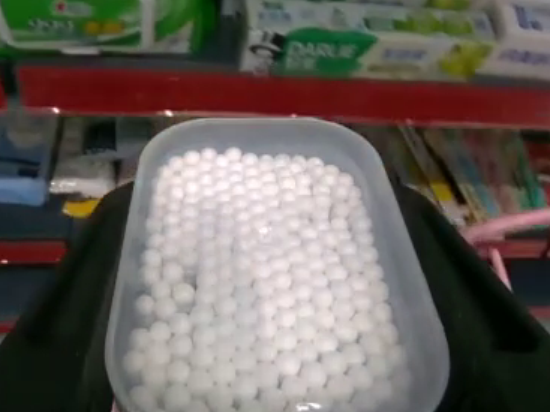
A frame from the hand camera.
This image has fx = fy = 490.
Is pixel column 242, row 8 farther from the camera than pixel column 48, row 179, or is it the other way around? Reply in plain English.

Of pixel column 242, row 8 and pixel column 48, row 179, the one farther from the camera is pixel column 48, row 179.

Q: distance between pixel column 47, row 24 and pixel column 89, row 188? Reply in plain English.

Pixel column 47, row 24 and pixel column 89, row 188 sit about 43.7 cm from each other.

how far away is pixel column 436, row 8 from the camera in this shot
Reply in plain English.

Pixel column 436, row 8 is at a depth of 47.1 cm.

